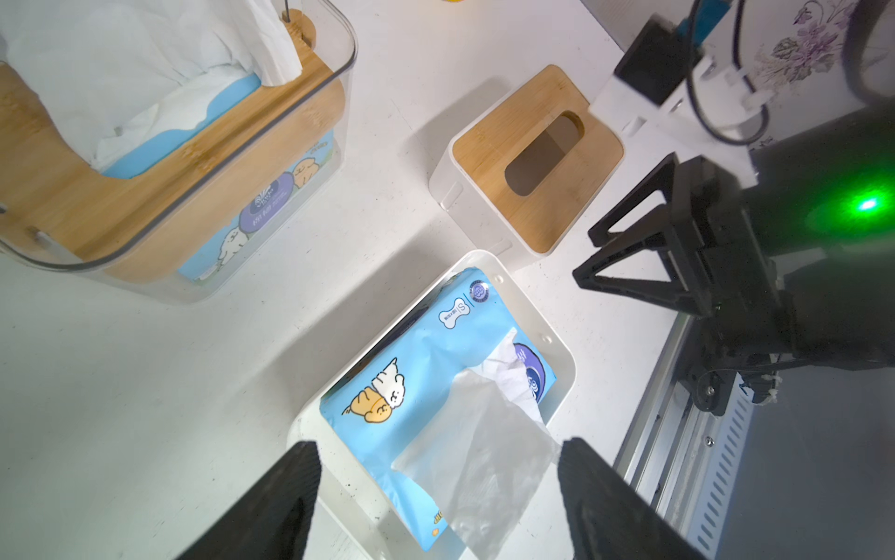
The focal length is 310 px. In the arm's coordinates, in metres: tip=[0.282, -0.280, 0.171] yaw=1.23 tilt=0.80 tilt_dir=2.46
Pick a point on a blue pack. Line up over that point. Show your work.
Blue pack: pixel (377, 407)
Going straight down, the gripper lands at: (389, 414)
Error right in the picture ≈ -0.007 m
Error up in the picture ≈ 0.004 m
Picture right, in the arm's axes = (cos(yaw), sin(yaw)) = (cos(1.23), sin(1.23)) = (0.334, 0.942)
Picture up, in the arm's axes = (-sin(yaw), cos(yaw)) = (-0.942, 0.334)
Move = error right × picture right + error up × picture up = -0.007 × (0.334, 0.942) + 0.004 × (-0.942, 0.334) = (-0.006, -0.005) m
New position = tip + move = (0.282, -0.280) + (-0.006, -0.005) = (0.276, -0.285) m
Distance to move = √((-0.006)² + (-0.005)²) = 0.008 m
Already lined up (within 0.02 m)? 0.008 < 0.02, so yes
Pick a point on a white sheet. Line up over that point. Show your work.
White sheet: pixel (100, 55)
Going straight down, the gripper lands at: (389, 414)
Error right in the picture ≈ -0.148 m
Error up in the picture ≈ 0.158 m
Picture right, in the arm's axes = (cos(yaw), sin(yaw)) = (cos(1.23), sin(1.23)) = (0.334, 0.942)
Picture up, in the arm's axes = (-sin(yaw), cos(yaw)) = (-0.942, 0.334)
Move = error right × picture right + error up × picture up = -0.148 × (0.334, 0.942) + 0.158 × (-0.942, 0.334) = (-0.198, -0.087) m
New position = tip + move = (0.282, -0.280) + (-0.198, -0.087) = (0.084, -0.367) m
Distance to move = √((-0.198)² + (-0.087)²) = 0.216 m
Already lined up (within 0.02 m)? 0.216 ≥ 0.02, so no
